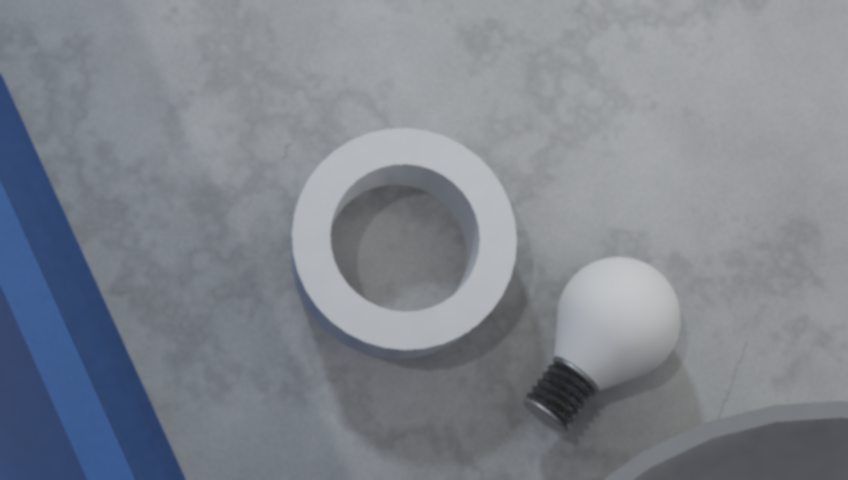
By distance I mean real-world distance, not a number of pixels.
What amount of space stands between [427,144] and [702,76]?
0.075m

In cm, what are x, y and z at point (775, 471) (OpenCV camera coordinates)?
(7.1, 4.7, 26.5)

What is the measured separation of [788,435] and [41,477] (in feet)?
0.501

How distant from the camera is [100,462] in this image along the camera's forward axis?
164 millimetres

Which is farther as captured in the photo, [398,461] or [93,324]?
[398,461]

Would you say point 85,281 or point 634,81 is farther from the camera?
point 634,81

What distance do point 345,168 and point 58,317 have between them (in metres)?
0.119

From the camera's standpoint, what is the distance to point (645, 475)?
246mm

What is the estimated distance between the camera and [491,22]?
310 mm

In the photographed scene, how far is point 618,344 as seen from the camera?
27.3cm

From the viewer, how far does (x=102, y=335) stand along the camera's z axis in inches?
8.97

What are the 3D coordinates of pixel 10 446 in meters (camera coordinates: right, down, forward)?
(-0.087, 0.044, 0.276)

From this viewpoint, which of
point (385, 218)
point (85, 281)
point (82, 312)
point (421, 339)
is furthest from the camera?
point (385, 218)

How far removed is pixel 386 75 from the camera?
0.998 ft

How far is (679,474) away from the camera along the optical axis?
25.8 centimetres

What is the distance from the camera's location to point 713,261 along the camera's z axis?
0.305 meters

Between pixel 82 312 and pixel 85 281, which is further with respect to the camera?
pixel 85 281

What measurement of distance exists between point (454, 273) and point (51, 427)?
9.4 centimetres

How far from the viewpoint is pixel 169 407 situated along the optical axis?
0.931ft

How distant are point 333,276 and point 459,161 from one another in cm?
3.7

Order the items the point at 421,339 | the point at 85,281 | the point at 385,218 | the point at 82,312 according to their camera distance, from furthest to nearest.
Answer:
the point at 385,218
the point at 421,339
the point at 85,281
the point at 82,312

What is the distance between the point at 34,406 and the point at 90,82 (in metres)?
0.074

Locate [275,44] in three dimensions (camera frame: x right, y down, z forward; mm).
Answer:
(-34, -45, 302)
